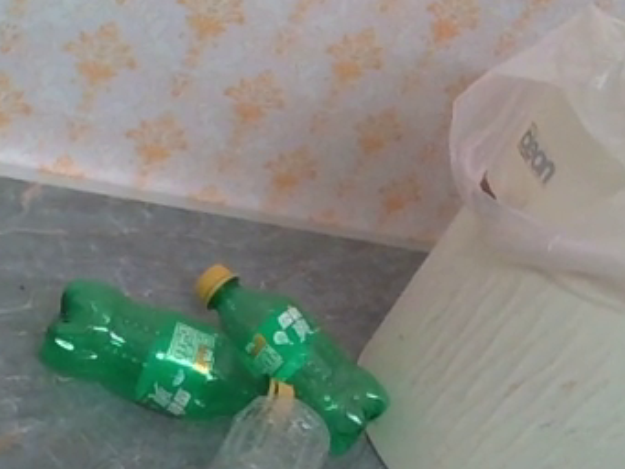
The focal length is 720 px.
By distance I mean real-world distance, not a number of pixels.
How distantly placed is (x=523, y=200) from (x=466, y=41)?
1.006 ft

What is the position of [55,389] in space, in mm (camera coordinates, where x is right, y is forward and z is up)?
(-158, 424, -95)

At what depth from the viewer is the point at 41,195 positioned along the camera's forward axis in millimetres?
561

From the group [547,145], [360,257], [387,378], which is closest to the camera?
[547,145]

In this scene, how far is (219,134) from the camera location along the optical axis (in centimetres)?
66.2

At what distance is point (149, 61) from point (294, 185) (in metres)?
0.207

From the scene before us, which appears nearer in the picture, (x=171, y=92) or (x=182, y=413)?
(x=182, y=413)

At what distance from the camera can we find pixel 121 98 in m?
0.601

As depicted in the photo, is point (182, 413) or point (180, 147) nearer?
point (182, 413)

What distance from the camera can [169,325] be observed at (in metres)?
0.432

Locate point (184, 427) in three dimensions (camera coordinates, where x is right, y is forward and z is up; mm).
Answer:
(-83, 453, -125)

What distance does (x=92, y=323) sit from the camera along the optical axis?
41.5 cm

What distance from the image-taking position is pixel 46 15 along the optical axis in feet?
1.750

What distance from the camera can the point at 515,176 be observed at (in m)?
0.450

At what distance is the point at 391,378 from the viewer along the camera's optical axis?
523 millimetres

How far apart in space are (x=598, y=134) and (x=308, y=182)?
39.4cm

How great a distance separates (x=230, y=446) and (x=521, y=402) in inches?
7.00

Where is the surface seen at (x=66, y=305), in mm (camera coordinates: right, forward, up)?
(-147, 419, -42)

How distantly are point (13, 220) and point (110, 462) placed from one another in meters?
0.213

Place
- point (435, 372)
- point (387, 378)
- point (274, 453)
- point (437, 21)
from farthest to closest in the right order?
point (437, 21)
point (387, 378)
point (435, 372)
point (274, 453)

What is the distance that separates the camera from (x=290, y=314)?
19.59 inches

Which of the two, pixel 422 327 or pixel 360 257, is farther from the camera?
pixel 360 257

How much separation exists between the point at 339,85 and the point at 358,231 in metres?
0.170
